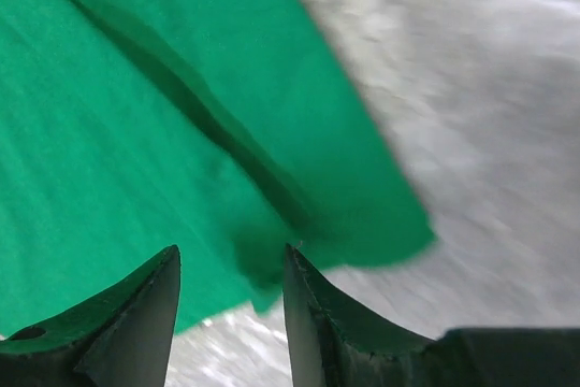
Q: Is the green cloth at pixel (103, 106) found on the right side of the jaws from the camera's view?
A: Nope.
